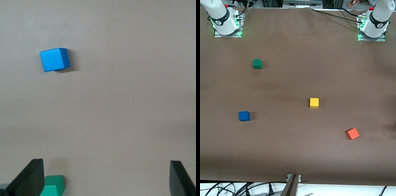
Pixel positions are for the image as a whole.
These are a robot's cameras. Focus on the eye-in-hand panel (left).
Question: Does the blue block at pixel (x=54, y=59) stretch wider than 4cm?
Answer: yes

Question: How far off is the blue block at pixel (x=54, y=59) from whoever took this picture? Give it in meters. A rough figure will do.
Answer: around 0.50m

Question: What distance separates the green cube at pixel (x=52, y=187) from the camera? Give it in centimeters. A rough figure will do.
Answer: around 56cm

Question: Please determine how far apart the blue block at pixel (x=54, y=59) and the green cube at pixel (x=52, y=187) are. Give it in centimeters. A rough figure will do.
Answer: around 33cm

